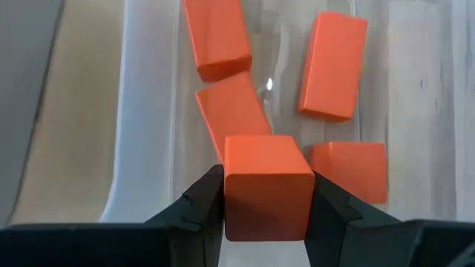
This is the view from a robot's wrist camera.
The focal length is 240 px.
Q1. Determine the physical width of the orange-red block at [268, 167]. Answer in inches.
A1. Width-wise, the orange-red block at [268, 167] comes in at 1.2 in.

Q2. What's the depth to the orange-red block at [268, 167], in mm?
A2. The estimated depth of the orange-red block at [268, 167] from the camera is 82 mm.

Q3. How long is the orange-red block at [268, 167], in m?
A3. The estimate for the length of the orange-red block at [268, 167] is 0.042 m.

